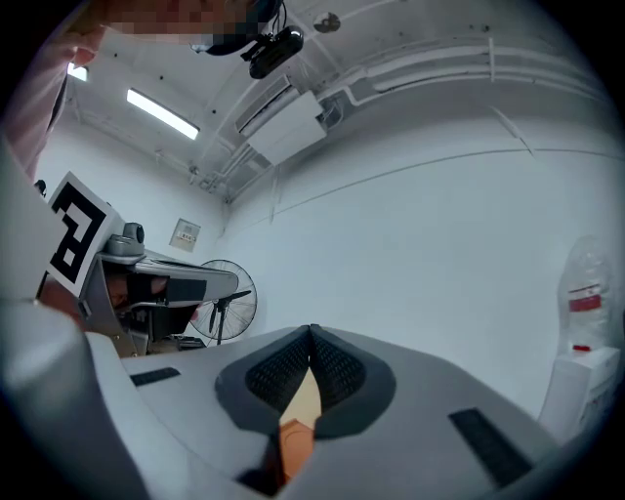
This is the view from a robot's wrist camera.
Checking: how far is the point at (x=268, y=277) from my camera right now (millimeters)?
1343

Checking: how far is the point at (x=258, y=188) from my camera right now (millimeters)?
2243

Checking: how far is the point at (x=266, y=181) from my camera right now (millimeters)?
2169

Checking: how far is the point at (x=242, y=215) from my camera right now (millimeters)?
2243

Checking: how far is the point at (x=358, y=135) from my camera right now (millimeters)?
1285

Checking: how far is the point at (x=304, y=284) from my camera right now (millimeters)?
1075

